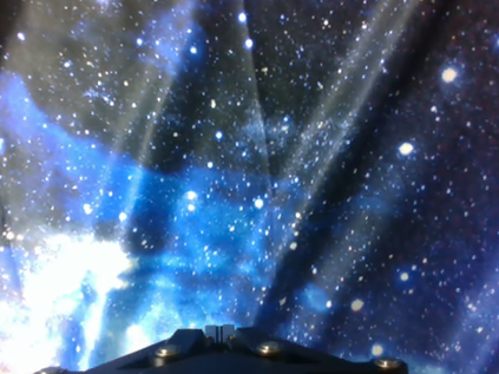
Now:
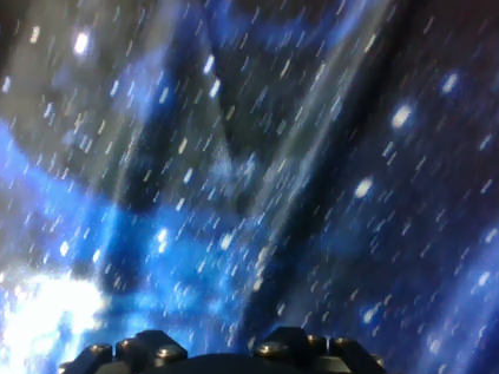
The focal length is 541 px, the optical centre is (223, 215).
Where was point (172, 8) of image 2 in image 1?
out of view
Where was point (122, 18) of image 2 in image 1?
out of view
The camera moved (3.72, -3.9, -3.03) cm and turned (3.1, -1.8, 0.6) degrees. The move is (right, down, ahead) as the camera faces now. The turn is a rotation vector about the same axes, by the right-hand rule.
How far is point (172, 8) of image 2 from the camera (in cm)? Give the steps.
Match in image 1: out of view, so can't triangulate
Depth ≈ 38.8 cm
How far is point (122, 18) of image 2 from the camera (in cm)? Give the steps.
Match in image 1: out of view, so can't triangulate
Depth ≈ 39.3 cm
